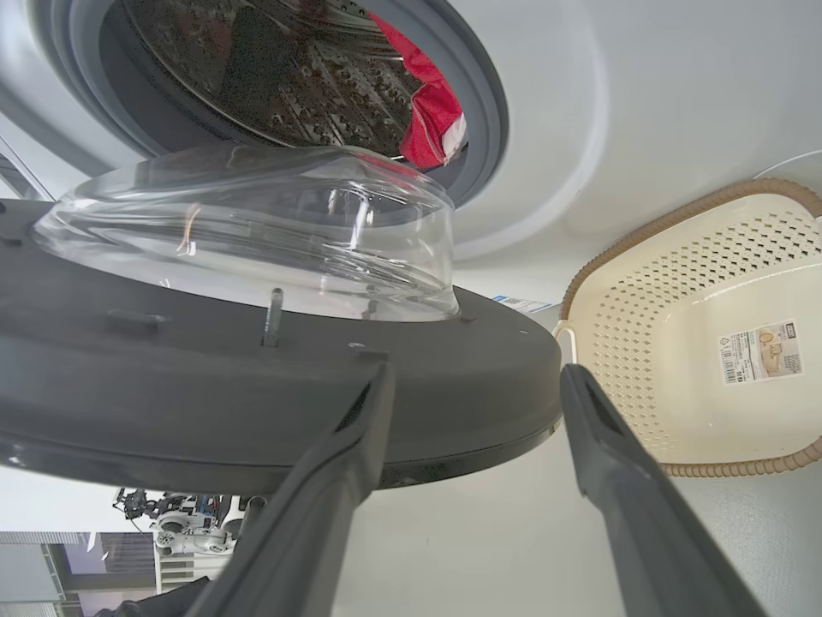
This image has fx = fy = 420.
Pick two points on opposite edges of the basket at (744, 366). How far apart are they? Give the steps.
True size ≈ 23.8 cm
Edge pixels: (671, 213), (794, 469)
Apparent size = sqrt((794 - 671)^2 + (469 - 213)^2) = 284 px
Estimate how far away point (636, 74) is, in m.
0.24
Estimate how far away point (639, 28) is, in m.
0.21
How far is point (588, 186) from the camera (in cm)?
35.8
